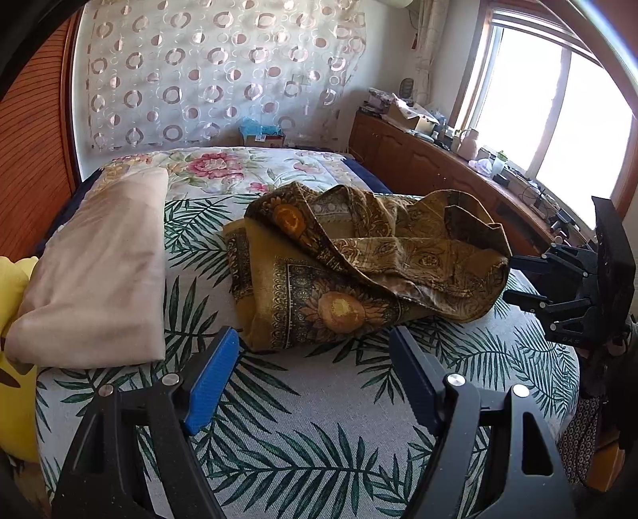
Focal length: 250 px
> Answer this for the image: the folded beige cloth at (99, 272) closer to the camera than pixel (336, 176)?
yes
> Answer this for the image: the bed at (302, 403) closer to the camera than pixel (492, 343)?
yes
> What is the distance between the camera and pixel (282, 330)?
It's roughly 14.9 cm from the lens.
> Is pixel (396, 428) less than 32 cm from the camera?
yes
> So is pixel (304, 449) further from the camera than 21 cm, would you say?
no
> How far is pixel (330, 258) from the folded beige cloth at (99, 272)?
Roughly 18.4 cm in a straight line.
